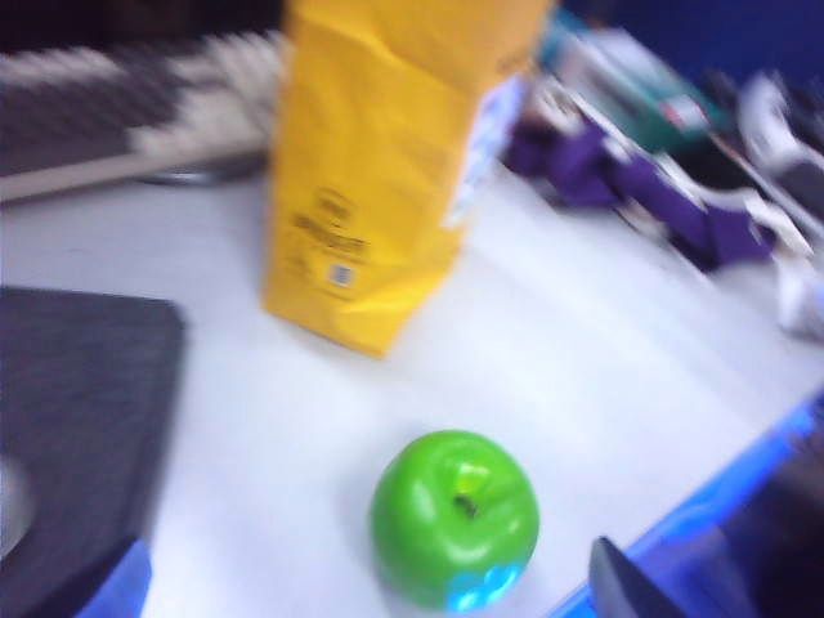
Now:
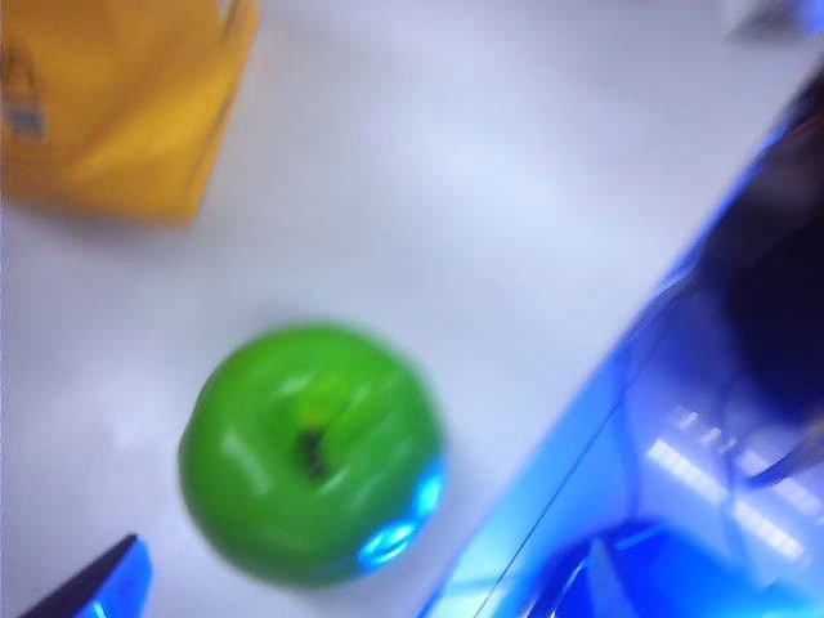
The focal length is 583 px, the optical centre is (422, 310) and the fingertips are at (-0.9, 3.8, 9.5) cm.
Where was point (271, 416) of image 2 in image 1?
[444, 476]
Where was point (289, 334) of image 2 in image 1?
[455, 434]
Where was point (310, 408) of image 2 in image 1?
[464, 481]
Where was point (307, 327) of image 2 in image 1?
[465, 434]
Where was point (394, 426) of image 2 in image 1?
[510, 509]
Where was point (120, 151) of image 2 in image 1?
[371, 303]
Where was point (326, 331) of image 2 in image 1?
[478, 439]
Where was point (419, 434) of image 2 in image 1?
[524, 519]
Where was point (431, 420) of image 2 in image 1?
[531, 515]
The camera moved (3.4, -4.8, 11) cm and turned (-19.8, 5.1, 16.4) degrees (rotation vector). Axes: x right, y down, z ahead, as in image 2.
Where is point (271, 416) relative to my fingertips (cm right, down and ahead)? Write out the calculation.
In image 1: (444, 476)
Lens distortion: small
Without the rotation = (444, 476) rotated by (19.8, -5.1, -16.4) degrees = (408, 268)
Disparity in y = 268 - 416 = -148 px
Pixels from centre = 268 - 310 = -42 px
Depth = (focal length * move down - pixels from centre * move ahead) / disparity = (583 * (-4.8) - (-42) * 11) / (-148) = (-2798.4 - (-462)) / (-148) = -2336.4 / (-148) = 15.8 cm
Right of the camera = (x - centre x) * depth / focal length = (271 - 422) * 15.8 / 583 = -4.1 cm
Down from the camera = (y - centre y) * depth / focal length = (416 - 310) * 15.8 / 583 = 2.9 cm
Offset = (right, down, depth) - fingertips = (-4.1, 2.9, 15.8) - (-0.9, 3.8, 9.5) = (-3.2, -0.9, 6.3) cm
Between the fingers? no
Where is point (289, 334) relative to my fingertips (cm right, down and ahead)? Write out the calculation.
In image 1: (455, 434)
Lens distortion: small
Without the rotation = (455, 434) rotated by (19.8, -5.1, -16.4) degrees = (408, 226)
Disparity in x = 408 - 289 = 119 px
Pixels from centre = 408 - 422 = -14 px
Depth = (focal length * move right - pixels from centre * move ahead) / disparity = (583 * 3.4 - (-14) * 11) / 119 = (1982.2 - (-154)) / 119 = 2136.2 / 119 = 18.0 cm
Right of the camera = (x - centre x) * depth / focal length = (289 - 422) * 18.0 / 583 = -4.1 cm
Down from the camera = (y - centre y) * depth / focal length = (334 - 310) * 18.0 / 583 = 0.7 cm
Offset = (right, down, depth) - fingertips = (-4.1, 0.7, 18.0) - (-0.9, 3.8, 9.5) = (-3.2, -3.1, 8.5) cm
Between the fingers? no
